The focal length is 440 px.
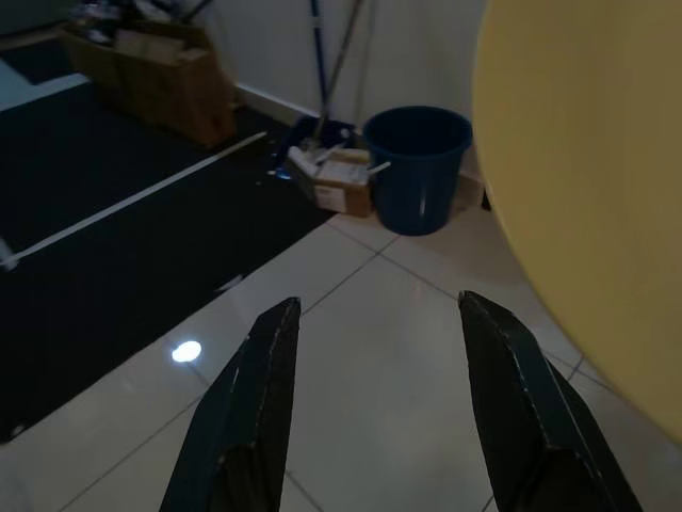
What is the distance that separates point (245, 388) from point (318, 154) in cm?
137.3

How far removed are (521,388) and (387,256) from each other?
1045 millimetres

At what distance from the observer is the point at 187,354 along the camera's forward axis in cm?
94.6

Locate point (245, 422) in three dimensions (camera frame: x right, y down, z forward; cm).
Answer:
(-1.6, 2.7, 6.8)

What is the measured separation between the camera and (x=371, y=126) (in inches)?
42.65

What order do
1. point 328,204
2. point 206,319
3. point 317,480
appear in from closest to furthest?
point 317,480, point 206,319, point 328,204

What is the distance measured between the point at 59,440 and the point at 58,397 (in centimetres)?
9.4

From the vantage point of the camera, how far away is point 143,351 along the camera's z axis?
0.958 m

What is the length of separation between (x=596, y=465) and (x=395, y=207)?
1069mm

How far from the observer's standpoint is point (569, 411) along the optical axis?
71 millimetres

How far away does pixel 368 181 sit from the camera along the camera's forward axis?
3.826 ft

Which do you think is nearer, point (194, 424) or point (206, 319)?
point (194, 424)

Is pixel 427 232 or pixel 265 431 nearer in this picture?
pixel 265 431

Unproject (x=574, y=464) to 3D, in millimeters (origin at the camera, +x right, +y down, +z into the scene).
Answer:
(34, 31, 63)

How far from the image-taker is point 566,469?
64mm

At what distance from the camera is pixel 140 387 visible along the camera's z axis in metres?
0.898

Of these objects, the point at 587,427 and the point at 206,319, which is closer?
the point at 587,427

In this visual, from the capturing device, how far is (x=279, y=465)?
81mm

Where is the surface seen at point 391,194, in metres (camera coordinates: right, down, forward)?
(0.118, -0.152, 1.099)

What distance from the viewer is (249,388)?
7.4 centimetres

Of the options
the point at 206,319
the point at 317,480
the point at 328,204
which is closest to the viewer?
the point at 317,480

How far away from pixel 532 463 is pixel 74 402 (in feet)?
3.421

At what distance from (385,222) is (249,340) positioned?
1.112m
